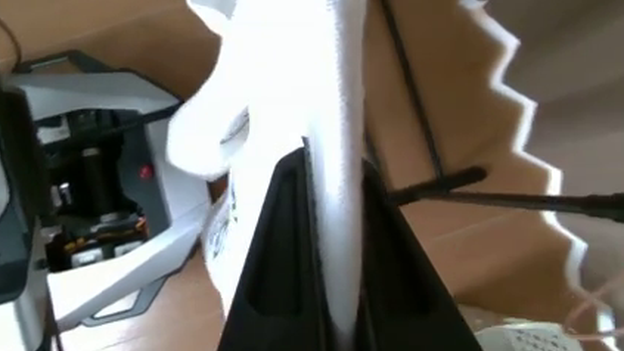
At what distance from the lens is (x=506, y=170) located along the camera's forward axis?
129.2 centimetres

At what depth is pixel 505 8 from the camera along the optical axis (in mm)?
1293

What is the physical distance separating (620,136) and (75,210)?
4.024ft

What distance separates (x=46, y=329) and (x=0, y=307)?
0.044m

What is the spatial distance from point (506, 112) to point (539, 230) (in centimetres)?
33.0

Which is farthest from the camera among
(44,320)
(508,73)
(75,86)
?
(508,73)

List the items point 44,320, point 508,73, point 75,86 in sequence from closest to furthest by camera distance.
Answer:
point 44,320 < point 75,86 < point 508,73

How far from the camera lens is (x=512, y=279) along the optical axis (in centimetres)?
129.7

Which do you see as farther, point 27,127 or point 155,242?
point 155,242

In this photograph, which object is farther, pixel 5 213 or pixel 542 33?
pixel 542 33

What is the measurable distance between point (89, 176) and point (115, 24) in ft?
1.409

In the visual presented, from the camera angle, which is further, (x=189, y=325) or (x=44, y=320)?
(x=189, y=325)

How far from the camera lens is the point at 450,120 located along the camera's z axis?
1281 millimetres

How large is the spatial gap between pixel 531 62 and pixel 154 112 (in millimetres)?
987

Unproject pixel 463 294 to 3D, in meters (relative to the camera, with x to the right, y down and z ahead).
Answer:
(0.410, 0.322, 1.291)

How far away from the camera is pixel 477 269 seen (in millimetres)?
1291

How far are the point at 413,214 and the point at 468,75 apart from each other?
1.293 feet

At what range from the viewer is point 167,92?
1.002 m

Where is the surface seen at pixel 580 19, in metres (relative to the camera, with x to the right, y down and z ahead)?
(0.584, -0.339, 1.061)

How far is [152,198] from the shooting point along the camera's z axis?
1007 mm

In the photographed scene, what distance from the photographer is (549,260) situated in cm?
130.3

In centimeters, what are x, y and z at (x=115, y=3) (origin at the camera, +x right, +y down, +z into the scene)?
(-49.8, -43.6, 118.6)

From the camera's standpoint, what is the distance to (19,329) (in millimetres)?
390
